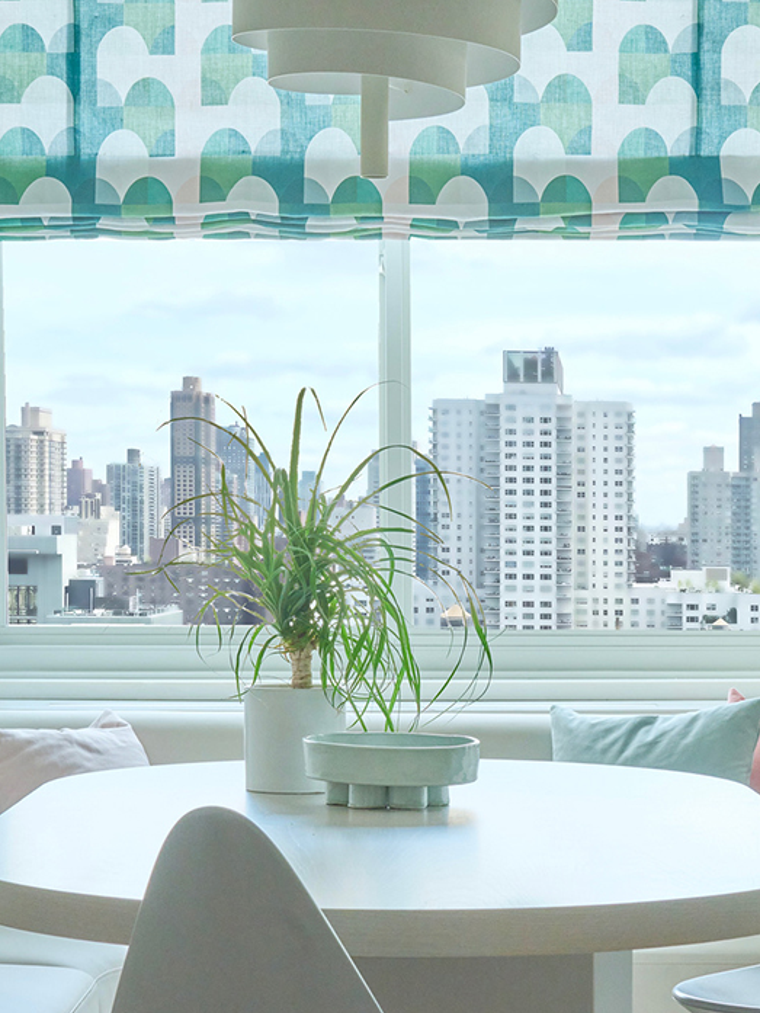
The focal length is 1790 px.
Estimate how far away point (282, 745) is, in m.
2.369
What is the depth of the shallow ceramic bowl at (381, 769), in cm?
223.8
